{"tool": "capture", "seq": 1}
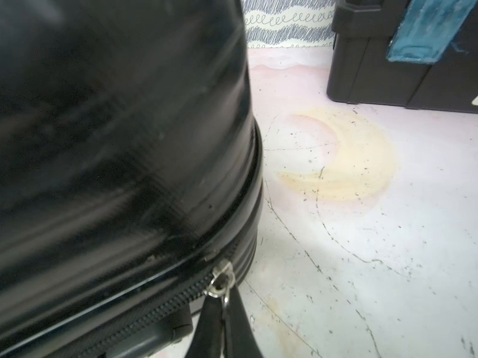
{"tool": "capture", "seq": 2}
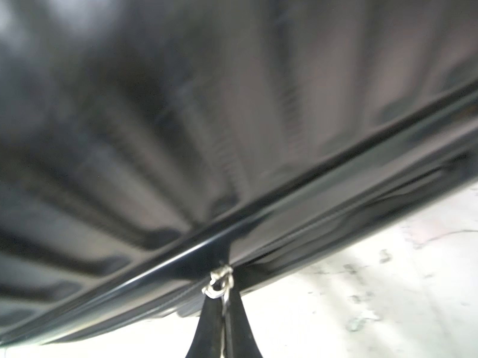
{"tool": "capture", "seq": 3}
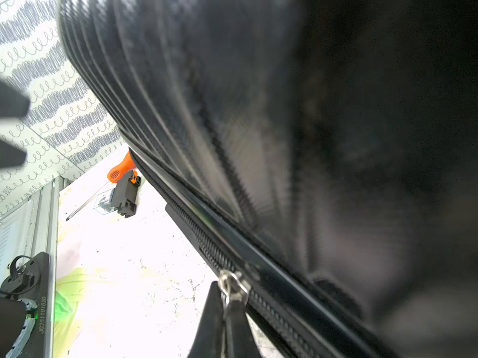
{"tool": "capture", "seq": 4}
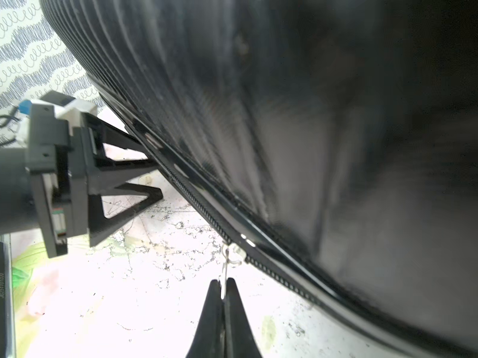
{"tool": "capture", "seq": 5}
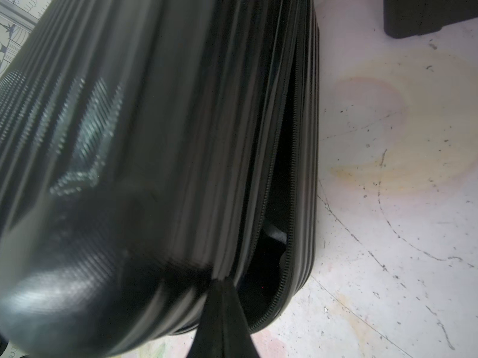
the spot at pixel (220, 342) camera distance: 66 mm
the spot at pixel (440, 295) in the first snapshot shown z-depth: 177 mm
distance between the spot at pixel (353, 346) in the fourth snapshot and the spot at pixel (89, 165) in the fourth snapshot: 220 mm
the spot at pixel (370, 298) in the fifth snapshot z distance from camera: 214 mm
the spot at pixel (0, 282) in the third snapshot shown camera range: 281 mm
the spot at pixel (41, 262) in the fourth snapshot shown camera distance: 270 mm
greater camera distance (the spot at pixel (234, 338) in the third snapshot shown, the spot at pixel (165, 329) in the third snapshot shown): The spot at pixel (165, 329) in the third snapshot shown
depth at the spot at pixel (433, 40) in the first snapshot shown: 217 mm
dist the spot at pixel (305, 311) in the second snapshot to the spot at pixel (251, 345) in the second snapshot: 120 mm
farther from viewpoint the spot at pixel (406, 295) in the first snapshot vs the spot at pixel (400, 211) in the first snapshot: The spot at pixel (400, 211) in the first snapshot
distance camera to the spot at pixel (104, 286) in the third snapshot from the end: 234 mm
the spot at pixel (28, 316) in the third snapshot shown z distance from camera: 221 mm
